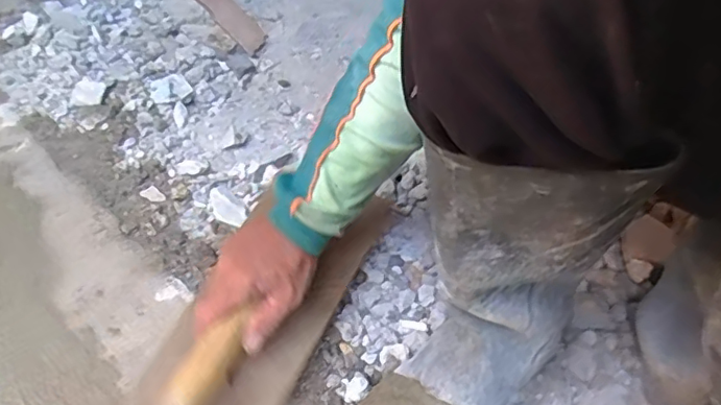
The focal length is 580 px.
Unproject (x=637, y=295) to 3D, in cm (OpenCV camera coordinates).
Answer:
(32.4, 11.1, 70.4)

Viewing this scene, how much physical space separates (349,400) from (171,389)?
7.00 inches

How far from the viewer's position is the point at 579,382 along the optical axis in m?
0.63

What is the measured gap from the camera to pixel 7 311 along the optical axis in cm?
60.5

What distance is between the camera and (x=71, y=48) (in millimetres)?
904

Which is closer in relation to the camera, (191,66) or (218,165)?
(218,165)

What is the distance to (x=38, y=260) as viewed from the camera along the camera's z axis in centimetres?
64.6

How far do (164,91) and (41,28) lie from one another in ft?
0.82

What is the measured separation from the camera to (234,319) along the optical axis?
525mm

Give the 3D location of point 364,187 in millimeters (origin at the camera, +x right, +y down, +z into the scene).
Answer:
(3, -13, 537)

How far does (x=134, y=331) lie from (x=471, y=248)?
0.38m

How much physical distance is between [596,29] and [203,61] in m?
0.78

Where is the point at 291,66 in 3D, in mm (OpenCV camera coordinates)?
(-113, -218, 949)

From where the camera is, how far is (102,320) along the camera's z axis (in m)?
0.60

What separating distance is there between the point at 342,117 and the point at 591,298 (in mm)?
373

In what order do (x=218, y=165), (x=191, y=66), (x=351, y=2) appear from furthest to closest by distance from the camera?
(x=351, y=2) → (x=191, y=66) → (x=218, y=165)

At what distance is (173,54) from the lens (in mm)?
928

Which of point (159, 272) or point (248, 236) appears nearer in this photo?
point (248, 236)

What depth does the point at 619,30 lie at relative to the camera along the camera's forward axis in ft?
0.81

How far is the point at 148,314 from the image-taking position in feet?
2.01

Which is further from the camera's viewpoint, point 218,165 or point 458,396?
point 218,165

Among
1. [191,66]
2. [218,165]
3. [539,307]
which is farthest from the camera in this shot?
[191,66]

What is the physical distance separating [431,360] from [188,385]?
0.23 m
